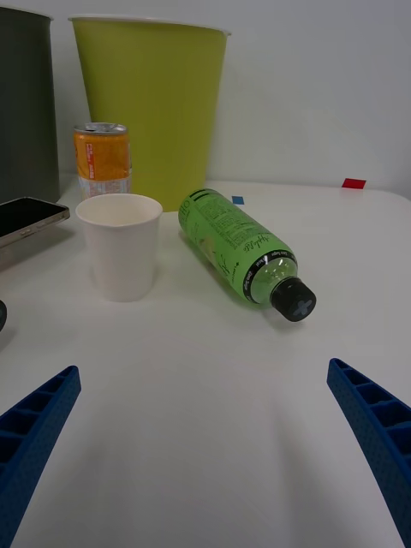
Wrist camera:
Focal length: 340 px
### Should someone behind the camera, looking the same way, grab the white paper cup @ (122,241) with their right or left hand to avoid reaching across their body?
left

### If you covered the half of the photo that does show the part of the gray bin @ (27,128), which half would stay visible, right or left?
right

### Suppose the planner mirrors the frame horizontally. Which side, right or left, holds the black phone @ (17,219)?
right

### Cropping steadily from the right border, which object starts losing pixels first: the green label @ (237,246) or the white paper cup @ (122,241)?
the green label

